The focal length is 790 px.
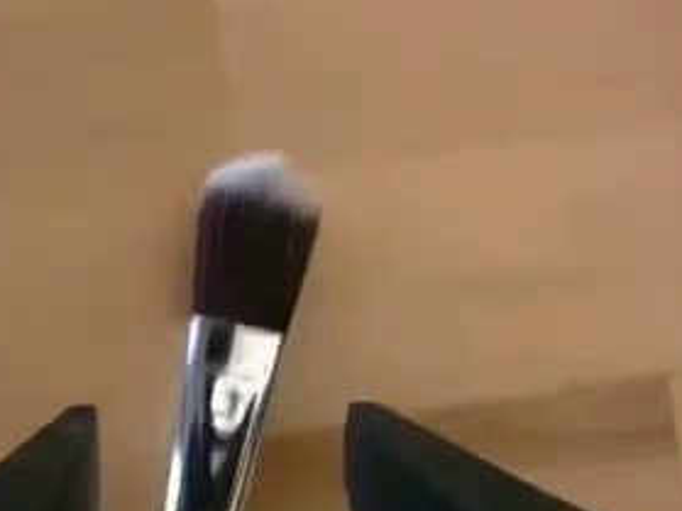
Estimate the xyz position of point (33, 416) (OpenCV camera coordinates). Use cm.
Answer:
(-5.2, 2.7, 12.7)

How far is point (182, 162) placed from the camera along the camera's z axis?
5.41 inches

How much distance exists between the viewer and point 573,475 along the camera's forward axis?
5.94 inches

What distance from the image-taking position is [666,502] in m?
0.15

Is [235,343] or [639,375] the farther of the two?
[639,375]

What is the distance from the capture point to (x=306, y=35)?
0.14 metres

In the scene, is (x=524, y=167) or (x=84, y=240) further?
(x=524, y=167)

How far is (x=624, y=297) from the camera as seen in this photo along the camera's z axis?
0.513ft

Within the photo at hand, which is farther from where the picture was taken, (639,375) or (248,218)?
(639,375)

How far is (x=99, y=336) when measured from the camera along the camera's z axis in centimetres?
13.1

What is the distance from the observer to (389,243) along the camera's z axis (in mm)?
146

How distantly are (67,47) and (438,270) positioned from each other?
0.249 feet

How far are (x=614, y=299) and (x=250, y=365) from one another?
6.7 centimetres

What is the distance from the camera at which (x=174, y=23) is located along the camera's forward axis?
0.14 m

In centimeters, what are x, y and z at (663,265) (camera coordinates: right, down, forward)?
(5.6, 0.2, 15.9)

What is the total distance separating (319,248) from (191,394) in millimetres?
34

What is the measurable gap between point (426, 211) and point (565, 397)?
0.136 feet

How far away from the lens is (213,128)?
0.14 m

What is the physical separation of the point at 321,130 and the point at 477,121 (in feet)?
0.09

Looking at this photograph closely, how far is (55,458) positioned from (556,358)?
0.10m

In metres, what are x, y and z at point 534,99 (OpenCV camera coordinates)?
(0.033, -0.028, 0.155)
